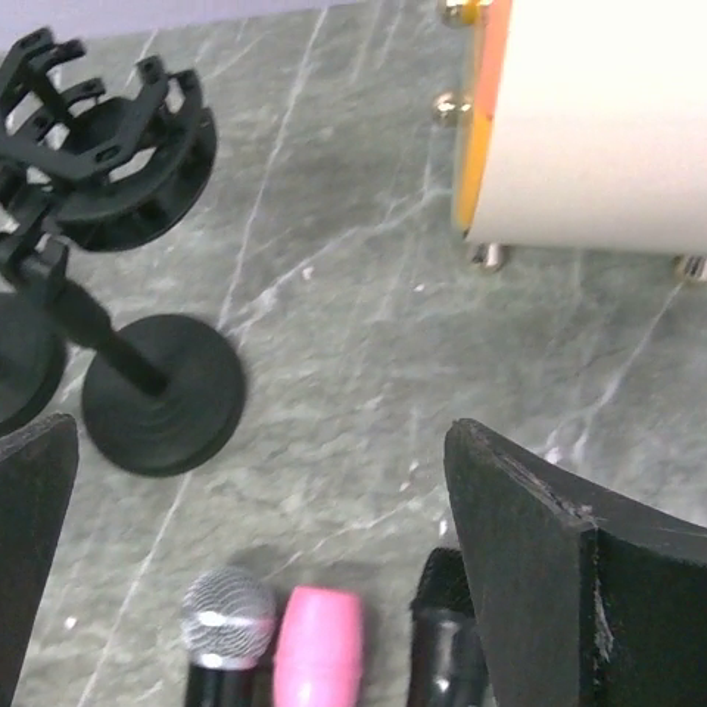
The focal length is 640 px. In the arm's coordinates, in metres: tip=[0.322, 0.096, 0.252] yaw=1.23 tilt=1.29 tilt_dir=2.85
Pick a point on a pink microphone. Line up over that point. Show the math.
Pink microphone: pixel (318, 634)
Spot straight below the gripper: (358, 548)
Error right in the picture ≈ -0.018 m
Error up in the picture ≈ -0.045 m
Picture right, in the arm's axes = (cos(yaw), sin(yaw)) = (cos(1.23), sin(1.23)) = (0.334, 0.942)
Picture up, in the arm's axes = (-sin(yaw), cos(yaw)) = (-0.942, 0.334)
Move = error right × picture right + error up × picture up = -0.018 × (0.334, 0.942) + (-0.045) × (-0.942, 0.334) = (0.036, -0.032) m
Goal = tip + move = (0.322, 0.096) + (0.036, -0.032) = (0.358, 0.064) m
Length of the move = √(0.036² + (-0.032)²) = 0.048 m
Lined up already (within 0.02 m)? 0.048 ≥ 0.02, so no
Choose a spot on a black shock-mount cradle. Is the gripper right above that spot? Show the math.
Black shock-mount cradle: pixel (93, 168)
Spot straight below the gripper: (358, 548)
Error right in the picture ≈ -0.076 m
Error up in the picture ≈ 0.118 m
Picture right, in the arm's axes = (cos(yaw), sin(yaw)) = (cos(1.23), sin(1.23)) = (0.334, 0.942)
Picture up, in the arm's axes = (-sin(yaw), cos(yaw)) = (-0.942, 0.334)
Move = error right × picture right + error up × picture up = -0.076 × (0.334, 0.942) + 0.118 × (-0.942, 0.334) = (-0.137, -0.032) m
Goal = tip + move = (0.322, 0.096) + (-0.137, -0.032) = (0.185, 0.064) m
Length of the move = √((-0.137)² + (-0.032)²) = 0.141 m
Lined up (within 0.02 m)? 0.141 ≥ 0.02, so no
